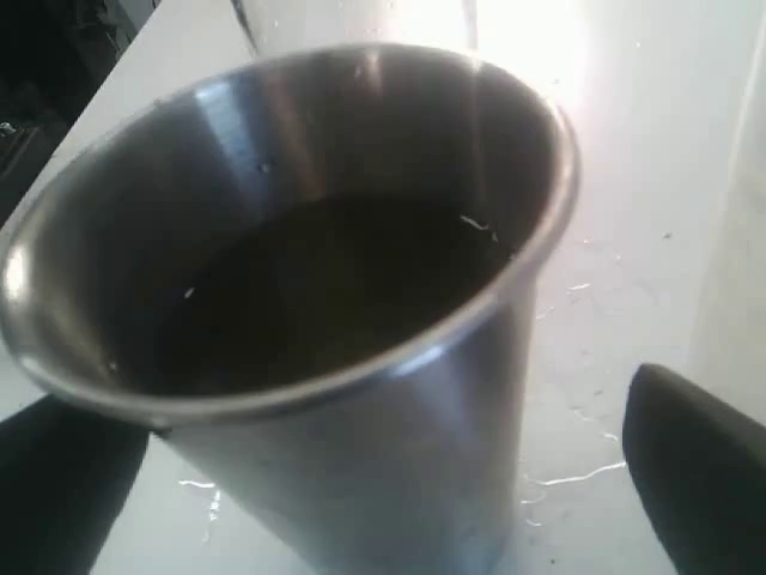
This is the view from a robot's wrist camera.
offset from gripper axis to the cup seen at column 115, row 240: 53 millimeters left; 37 millimeters up
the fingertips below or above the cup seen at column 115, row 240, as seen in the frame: below
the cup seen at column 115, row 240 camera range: 116 millimeters
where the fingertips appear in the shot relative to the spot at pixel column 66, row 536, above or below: above
